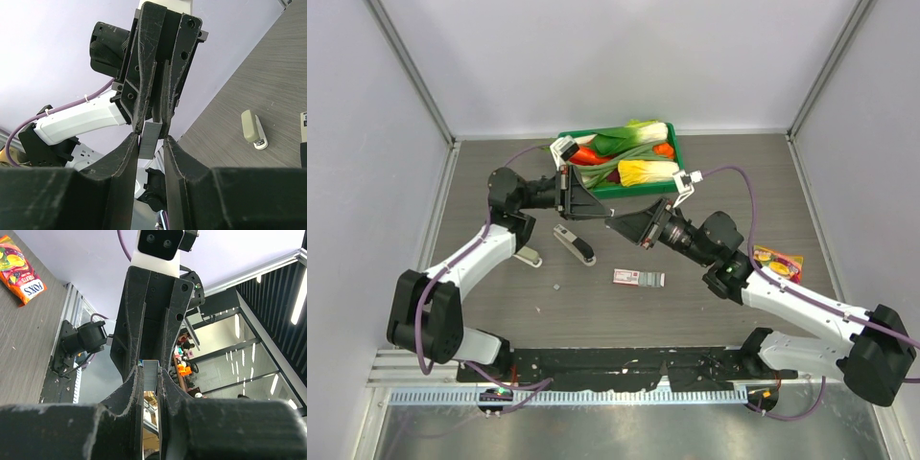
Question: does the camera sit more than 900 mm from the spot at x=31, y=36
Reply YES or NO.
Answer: NO

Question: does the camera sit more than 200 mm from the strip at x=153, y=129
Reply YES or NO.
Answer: NO

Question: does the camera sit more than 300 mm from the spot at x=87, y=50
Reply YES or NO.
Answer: YES

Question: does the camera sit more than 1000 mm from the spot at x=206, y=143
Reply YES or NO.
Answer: NO

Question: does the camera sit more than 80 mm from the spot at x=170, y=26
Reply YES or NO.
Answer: YES

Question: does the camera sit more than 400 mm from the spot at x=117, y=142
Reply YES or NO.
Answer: YES

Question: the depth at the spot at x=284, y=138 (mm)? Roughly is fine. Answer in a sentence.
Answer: I'd say 400 mm.

